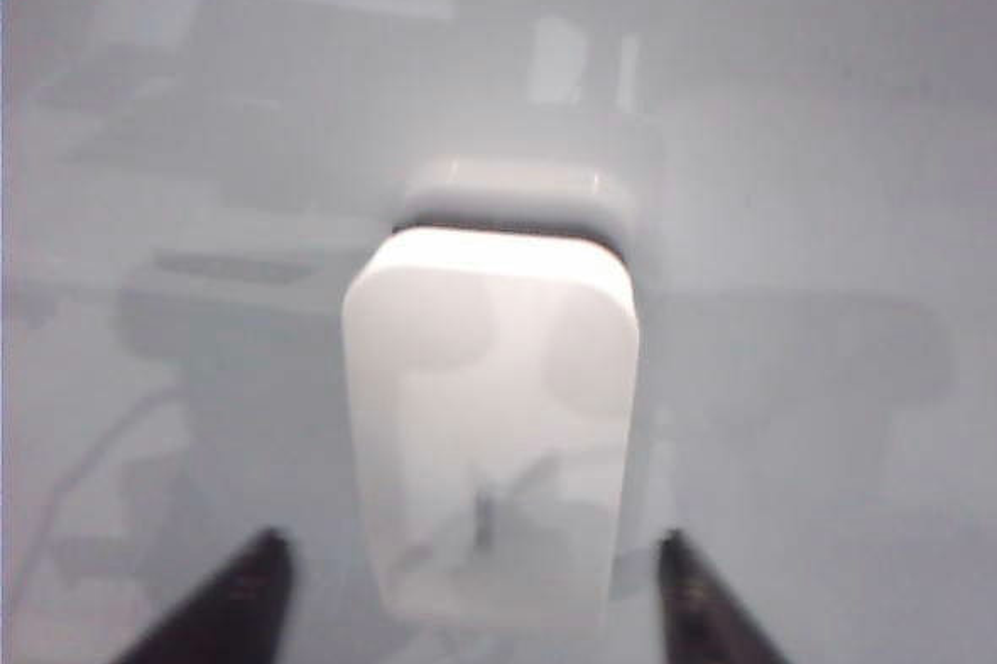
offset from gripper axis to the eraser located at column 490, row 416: Left: 5 millimetres, down: 30 millimetres.
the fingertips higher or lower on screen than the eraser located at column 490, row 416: Lower.
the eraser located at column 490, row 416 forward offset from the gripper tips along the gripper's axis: 57 millimetres.
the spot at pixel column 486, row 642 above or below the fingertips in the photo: Below.
